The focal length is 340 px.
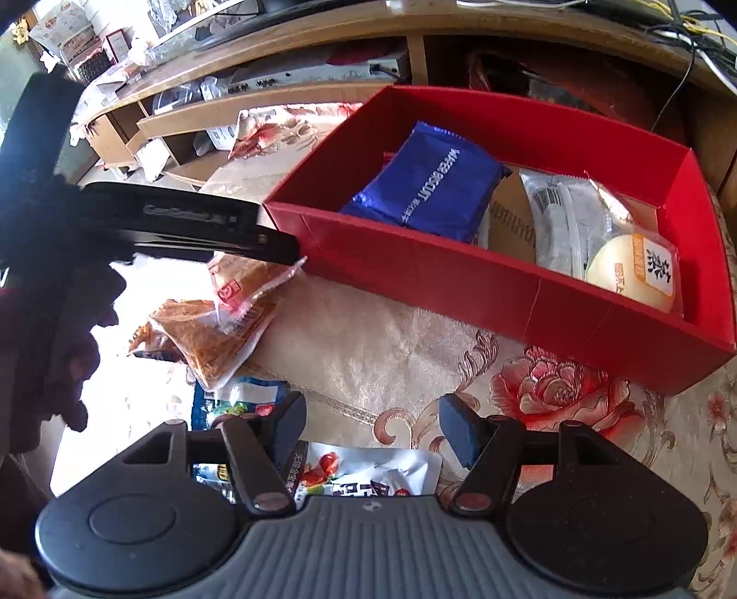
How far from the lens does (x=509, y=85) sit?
1.106 feet

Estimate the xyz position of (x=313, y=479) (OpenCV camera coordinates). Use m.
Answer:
(-0.032, 0.089, 0.176)

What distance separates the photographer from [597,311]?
13.3cm

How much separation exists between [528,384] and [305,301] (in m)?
0.158

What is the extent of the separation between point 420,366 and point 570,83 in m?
0.381

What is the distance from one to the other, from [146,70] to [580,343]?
125.9 cm

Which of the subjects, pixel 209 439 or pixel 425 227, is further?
pixel 425 227

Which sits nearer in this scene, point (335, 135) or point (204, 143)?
point (335, 135)

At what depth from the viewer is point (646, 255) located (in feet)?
0.475

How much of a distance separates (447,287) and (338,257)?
7.2 centimetres

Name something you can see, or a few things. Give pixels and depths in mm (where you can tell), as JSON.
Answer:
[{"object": "blue-green packet", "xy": [240, 401], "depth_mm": 199}, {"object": "blue wafer packet", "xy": [429, 189], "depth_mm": 197}, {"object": "white snack packet", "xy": [369, 475], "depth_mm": 167}, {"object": "red box", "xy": [415, 258], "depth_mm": 174}, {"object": "pale round cake", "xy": [631, 272], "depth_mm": 142}, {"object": "clear packet", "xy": [558, 226]}]

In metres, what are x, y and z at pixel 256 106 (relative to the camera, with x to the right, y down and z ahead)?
(-0.168, -0.312, 0.414)

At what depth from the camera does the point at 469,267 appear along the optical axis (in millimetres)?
157

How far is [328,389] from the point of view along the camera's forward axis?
0.679 ft

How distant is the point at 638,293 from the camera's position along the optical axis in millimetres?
137

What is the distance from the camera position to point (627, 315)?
4.82 inches

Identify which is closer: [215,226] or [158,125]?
[215,226]

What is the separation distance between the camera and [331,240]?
0.198 meters
